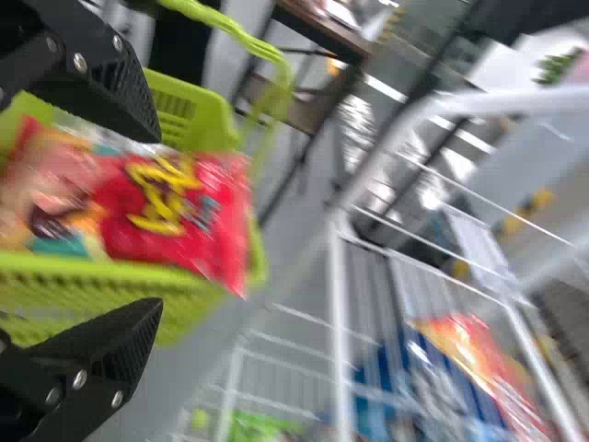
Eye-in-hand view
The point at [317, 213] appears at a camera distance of 85.3 in.
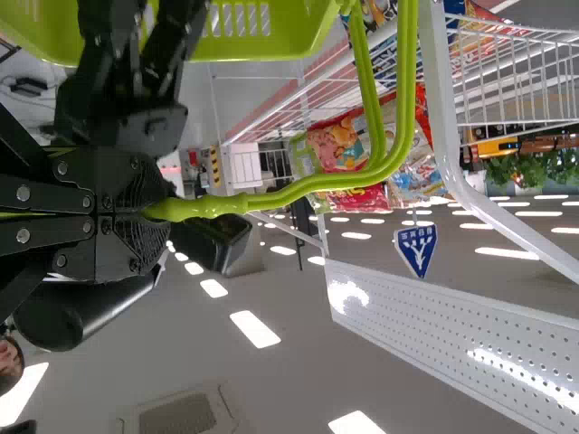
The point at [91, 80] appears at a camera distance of 8.5 in.
